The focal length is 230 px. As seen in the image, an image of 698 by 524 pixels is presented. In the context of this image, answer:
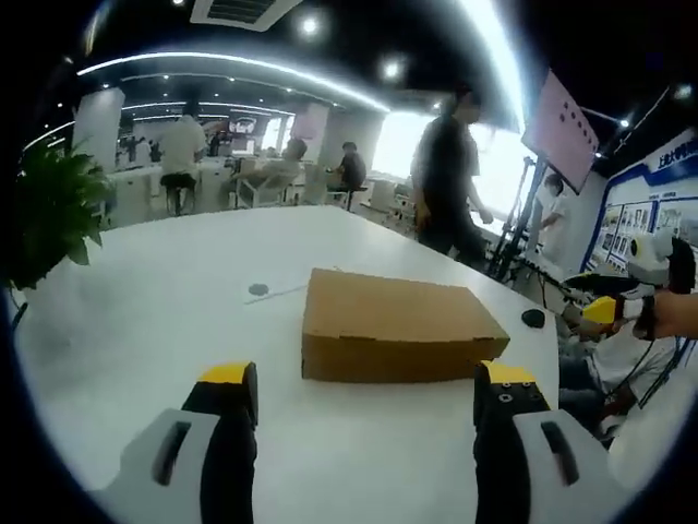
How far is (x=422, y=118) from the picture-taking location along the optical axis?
4.01m

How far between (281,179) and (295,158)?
0.872 ft

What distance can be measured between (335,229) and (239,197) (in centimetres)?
205.4

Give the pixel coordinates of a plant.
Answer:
(48,213)

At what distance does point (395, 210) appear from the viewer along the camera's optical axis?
431.7cm

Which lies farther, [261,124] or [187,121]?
[261,124]

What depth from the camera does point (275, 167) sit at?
2.15 m

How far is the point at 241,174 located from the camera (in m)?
2.19

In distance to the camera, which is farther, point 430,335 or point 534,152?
point 534,152

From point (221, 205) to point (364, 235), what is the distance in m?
2.46

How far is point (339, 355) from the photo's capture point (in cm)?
25.5

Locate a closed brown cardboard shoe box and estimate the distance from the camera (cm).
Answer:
[395, 328], 27.2 cm

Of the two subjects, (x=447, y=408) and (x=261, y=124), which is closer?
(x=447, y=408)

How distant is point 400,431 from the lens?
0.754 feet

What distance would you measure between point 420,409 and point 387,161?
16.826ft

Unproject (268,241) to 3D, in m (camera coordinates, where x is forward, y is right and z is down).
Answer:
(0.643, -0.271, -0.073)

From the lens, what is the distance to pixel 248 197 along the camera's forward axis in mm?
2275

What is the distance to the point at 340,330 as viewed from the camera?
9.85 inches

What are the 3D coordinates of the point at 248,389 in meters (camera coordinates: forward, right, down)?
(0.080, -0.048, 0.052)

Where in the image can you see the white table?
(154, 295)
